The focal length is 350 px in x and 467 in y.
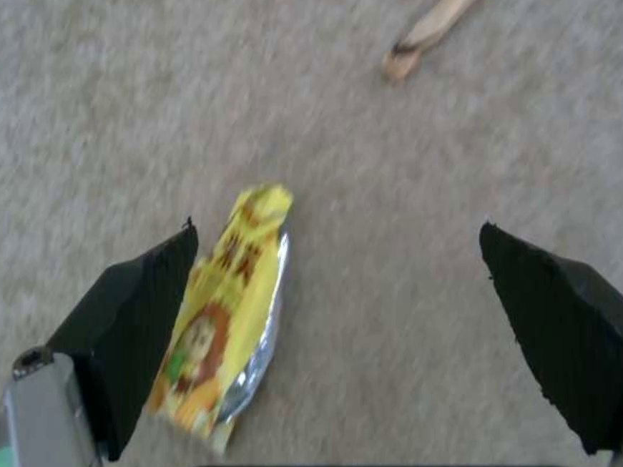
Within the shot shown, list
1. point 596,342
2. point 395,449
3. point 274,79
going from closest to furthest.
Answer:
point 596,342 → point 395,449 → point 274,79

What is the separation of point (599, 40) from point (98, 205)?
342 mm

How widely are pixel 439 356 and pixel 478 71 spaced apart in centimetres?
14.7

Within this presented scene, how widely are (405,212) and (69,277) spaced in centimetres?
21.5

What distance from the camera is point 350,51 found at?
24.8cm

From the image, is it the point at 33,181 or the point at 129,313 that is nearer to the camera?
the point at 129,313

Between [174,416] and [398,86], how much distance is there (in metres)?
0.21

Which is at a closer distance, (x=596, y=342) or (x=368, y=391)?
(x=596, y=342)

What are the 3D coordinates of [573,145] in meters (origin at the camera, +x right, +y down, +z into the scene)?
(0.172, -0.043, 0.225)

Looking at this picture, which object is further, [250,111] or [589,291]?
[250,111]

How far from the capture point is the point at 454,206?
0.23m

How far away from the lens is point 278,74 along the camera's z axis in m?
0.24

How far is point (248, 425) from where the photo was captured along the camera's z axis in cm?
19.5

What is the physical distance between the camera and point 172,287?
0.337 feet

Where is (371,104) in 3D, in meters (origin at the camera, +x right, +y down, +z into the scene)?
(0.042, -0.067, 0.241)

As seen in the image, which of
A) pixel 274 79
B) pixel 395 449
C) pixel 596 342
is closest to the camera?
pixel 596 342

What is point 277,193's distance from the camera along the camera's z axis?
198 millimetres

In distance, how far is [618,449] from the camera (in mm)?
75

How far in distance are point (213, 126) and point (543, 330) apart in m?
0.20

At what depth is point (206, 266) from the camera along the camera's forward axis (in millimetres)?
186

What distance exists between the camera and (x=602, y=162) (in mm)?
222

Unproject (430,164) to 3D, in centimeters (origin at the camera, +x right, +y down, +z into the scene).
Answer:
(8.0, -3.4, 23.1)

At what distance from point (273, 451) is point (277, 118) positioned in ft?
0.51
